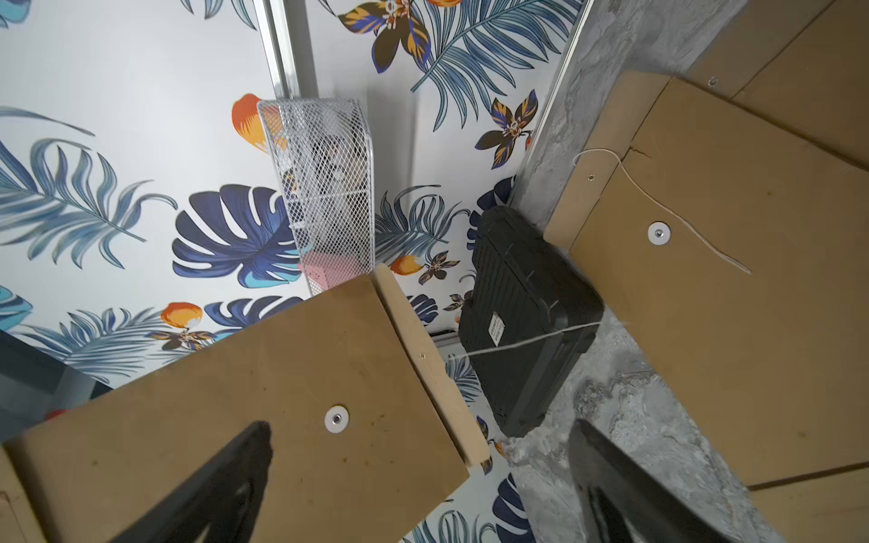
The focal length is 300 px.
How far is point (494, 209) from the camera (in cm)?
59.5
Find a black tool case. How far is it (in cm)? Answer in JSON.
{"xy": [532, 298], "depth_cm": 46.8}
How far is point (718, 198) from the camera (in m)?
0.287
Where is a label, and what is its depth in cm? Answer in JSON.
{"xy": [496, 325], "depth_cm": 60.0}
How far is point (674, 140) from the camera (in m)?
0.317
